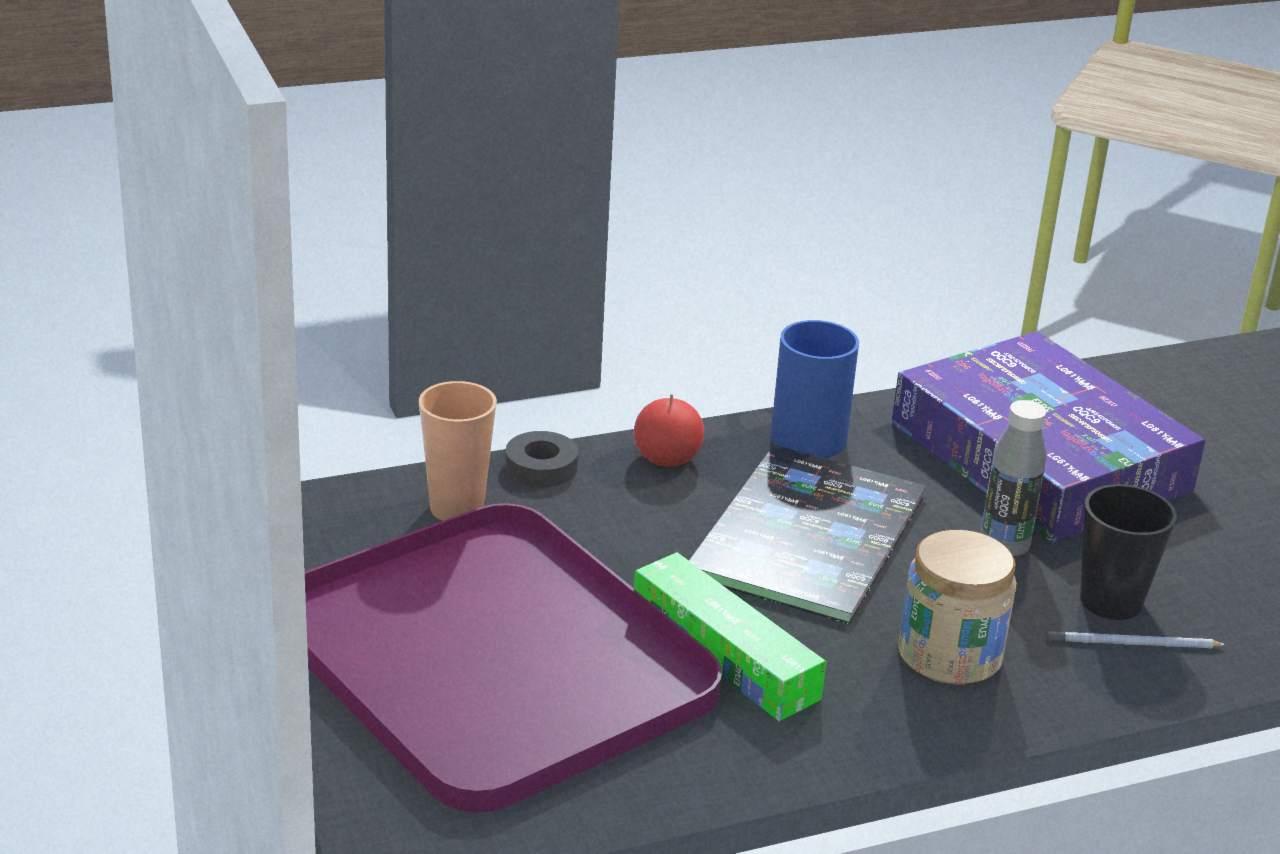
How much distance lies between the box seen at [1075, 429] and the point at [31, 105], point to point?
3.18 meters
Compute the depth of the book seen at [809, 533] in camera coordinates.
1.81 meters
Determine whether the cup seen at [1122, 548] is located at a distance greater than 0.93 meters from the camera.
Yes
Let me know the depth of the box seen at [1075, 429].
1.90 meters
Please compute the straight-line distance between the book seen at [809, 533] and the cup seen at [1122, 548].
0.27 meters
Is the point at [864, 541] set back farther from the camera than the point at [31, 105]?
No
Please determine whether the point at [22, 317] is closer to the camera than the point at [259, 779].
No
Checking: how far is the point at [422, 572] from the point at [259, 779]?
0.36 meters
